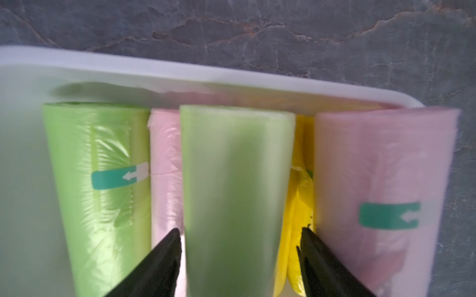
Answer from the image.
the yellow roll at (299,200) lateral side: Right.
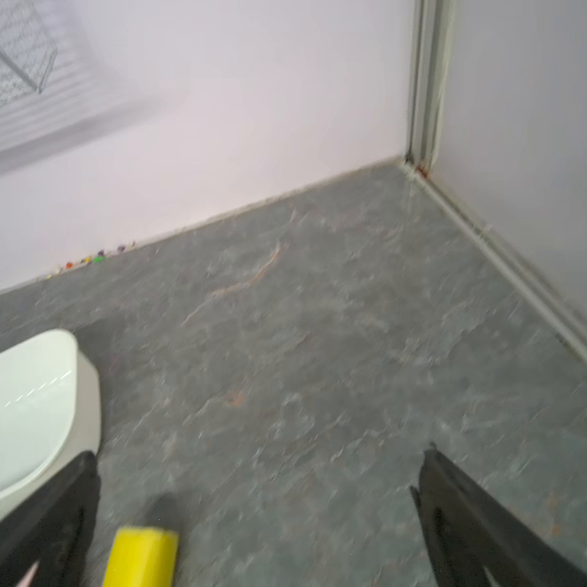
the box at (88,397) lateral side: Left.
